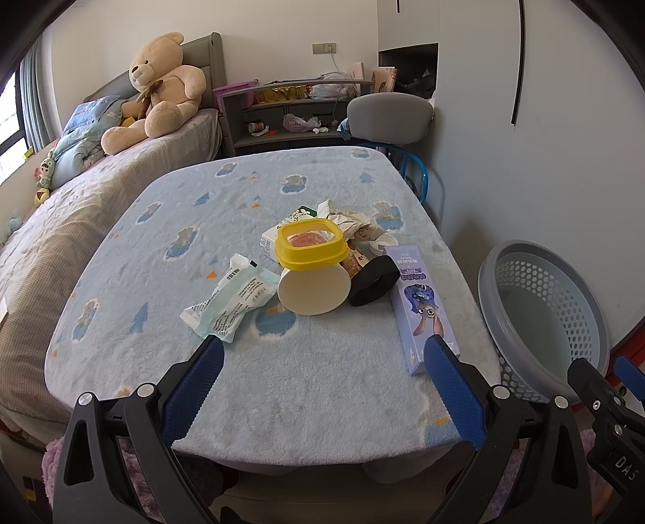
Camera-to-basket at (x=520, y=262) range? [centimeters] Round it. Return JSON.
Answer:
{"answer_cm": 32}
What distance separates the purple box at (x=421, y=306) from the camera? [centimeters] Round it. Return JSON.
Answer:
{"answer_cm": 23}
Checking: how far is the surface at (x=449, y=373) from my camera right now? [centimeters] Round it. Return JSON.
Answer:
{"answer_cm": 9}
